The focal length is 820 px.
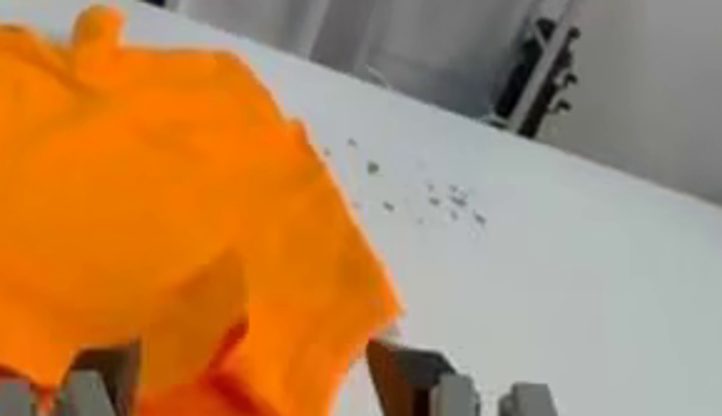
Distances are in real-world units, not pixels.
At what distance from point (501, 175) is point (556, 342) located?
180 mm

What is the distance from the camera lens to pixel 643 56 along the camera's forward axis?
1.980 meters

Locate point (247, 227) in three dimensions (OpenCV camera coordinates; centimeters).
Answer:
(-5.6, 1.0, 39.5)

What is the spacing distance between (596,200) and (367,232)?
8.92 inches

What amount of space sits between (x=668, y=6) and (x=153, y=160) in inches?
68.77

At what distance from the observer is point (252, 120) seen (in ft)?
1.632

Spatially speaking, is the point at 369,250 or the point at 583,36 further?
the point at 583,36

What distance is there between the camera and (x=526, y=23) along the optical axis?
1.909 metres

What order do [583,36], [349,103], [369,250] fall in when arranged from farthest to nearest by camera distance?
1. [583,36]
2. [349,103]
3. [369,250]

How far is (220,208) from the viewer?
1.316ft

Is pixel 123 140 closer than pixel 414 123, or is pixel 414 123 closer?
pixel 123 140

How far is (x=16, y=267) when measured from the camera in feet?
1.000

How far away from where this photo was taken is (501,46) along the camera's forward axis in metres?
1.969

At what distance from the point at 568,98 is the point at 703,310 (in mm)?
1575

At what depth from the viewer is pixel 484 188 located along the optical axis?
54.9cm

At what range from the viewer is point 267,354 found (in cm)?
32.1

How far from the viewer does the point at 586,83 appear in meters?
2.013

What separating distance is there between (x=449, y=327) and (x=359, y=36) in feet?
5.307

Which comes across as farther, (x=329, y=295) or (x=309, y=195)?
(x=309, y=195)

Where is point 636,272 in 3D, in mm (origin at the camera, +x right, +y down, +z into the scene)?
(160, 38, 523)

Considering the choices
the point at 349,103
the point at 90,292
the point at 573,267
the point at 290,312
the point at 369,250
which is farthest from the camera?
the point at 349,103

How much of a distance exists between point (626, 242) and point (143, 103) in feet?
1.049

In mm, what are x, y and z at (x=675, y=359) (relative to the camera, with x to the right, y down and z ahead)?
(156, 76, 452)
